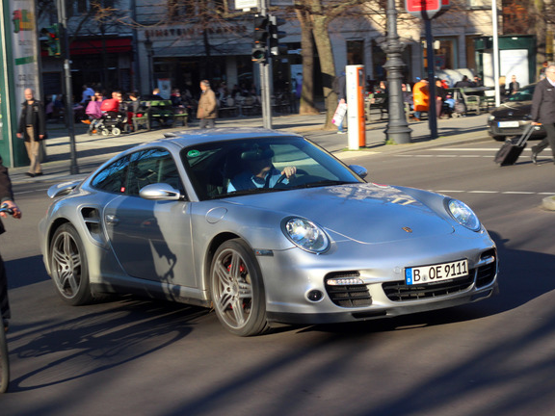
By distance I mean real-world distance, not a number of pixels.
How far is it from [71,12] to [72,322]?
4805 centimetres

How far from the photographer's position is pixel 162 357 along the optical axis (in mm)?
5899

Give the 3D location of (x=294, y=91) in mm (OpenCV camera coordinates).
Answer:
(884, -6089, 48837)

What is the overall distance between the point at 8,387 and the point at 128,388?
70 centimetres

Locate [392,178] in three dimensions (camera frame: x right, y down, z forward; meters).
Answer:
(2.13, -0.54, 17.21)

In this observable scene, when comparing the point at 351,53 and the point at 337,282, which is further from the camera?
the point at 351,53

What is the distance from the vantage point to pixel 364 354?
562cm

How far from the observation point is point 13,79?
24.2m

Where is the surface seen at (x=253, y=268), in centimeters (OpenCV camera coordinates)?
(-15, 39, 598)

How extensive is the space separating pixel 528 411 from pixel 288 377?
1.41m

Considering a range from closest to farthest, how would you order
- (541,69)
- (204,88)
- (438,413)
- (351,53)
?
(438,413) → (204,88) → (541,69) → (351,53)

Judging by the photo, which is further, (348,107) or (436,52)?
(436,52)

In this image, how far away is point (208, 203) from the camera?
6.56 metres

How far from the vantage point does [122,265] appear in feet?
23.8

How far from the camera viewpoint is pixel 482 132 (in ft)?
89.3

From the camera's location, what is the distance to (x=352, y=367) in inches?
211

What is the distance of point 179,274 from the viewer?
6692mm

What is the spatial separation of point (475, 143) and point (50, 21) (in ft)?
106

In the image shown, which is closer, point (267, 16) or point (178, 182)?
point (178, 182)

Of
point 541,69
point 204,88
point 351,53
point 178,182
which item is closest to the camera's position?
point 178,182

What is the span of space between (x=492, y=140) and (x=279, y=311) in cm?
2052

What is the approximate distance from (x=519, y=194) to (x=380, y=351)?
28.2 ft

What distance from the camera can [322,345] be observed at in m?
5.94
